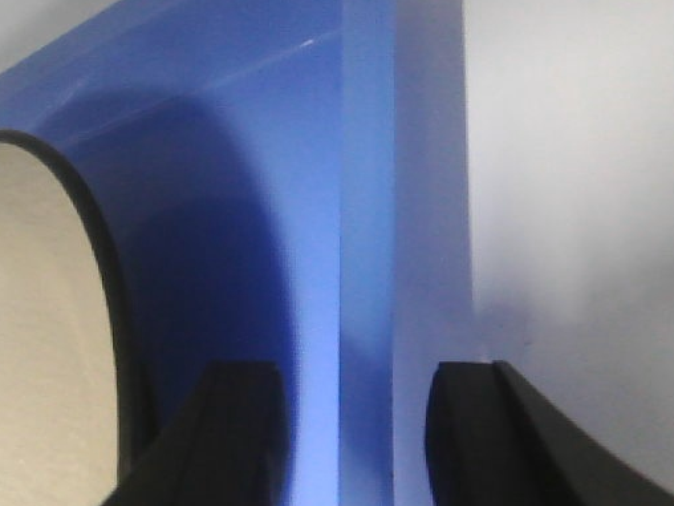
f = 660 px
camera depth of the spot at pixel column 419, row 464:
5.5 in
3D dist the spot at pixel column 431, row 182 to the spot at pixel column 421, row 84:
1.0 in
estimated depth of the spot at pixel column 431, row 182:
6.8 in
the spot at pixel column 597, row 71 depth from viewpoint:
6.2 in
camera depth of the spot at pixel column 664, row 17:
6.0 in
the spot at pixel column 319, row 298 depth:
6.9 in
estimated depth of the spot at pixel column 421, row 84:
6.8 in
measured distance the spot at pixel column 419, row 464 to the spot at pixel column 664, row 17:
4.6 in
